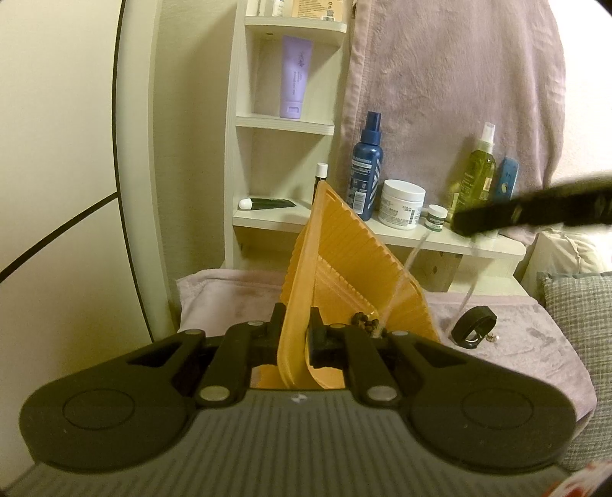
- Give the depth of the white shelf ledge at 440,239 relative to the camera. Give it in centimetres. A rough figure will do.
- approx. 37 centimetres
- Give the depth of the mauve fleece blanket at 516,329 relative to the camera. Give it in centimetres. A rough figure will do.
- approx. 34 centimetres
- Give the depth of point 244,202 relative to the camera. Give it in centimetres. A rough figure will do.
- approx. 38 centimetres
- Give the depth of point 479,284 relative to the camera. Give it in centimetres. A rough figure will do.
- approx. 46 centimetres
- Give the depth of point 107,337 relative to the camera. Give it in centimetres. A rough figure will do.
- approx. 40 centimetres
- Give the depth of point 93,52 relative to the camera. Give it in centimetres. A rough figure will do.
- approx. 25 centimetres
